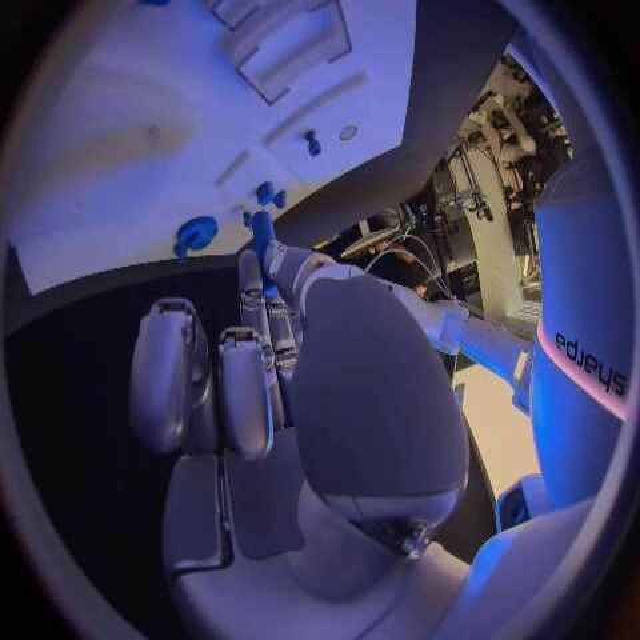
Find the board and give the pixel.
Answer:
(132, 120)

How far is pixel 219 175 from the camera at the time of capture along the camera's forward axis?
152 mm

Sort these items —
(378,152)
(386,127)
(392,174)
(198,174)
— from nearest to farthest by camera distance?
(198,174) → (386,127) → (378,152) → (392,174)

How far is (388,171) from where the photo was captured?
1.027ft

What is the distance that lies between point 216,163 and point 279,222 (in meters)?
0.235

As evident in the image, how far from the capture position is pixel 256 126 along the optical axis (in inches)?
4.66

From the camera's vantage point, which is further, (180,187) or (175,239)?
(175,239)

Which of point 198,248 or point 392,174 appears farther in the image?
point 392,174

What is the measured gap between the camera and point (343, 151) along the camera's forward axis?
0.202 meters

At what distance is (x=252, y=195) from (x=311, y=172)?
0.088 metres

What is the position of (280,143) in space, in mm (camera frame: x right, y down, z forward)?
(-36, -146, 149)

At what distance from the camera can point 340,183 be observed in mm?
300

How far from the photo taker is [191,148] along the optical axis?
103 mm

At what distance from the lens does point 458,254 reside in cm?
108.4

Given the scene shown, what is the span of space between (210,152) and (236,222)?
151mm

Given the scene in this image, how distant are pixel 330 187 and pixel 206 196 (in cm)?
22.1

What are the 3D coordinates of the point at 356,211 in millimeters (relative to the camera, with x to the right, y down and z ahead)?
(133, -279, 527)

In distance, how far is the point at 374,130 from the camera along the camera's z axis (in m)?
0.175
